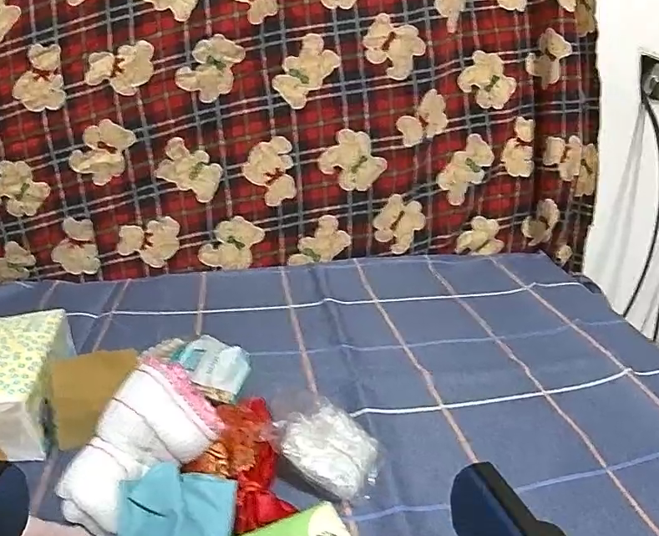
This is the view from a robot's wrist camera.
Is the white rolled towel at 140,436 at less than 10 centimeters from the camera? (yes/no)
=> no
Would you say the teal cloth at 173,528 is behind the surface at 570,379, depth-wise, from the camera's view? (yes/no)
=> no
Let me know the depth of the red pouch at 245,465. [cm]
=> That's 25.4 centimeters.
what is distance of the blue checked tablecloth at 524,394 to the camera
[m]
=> 0.367 meters.
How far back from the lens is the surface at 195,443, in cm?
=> 24.3 centimeters from the camera.
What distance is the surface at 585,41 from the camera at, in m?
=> Approximately 0.541 meters.
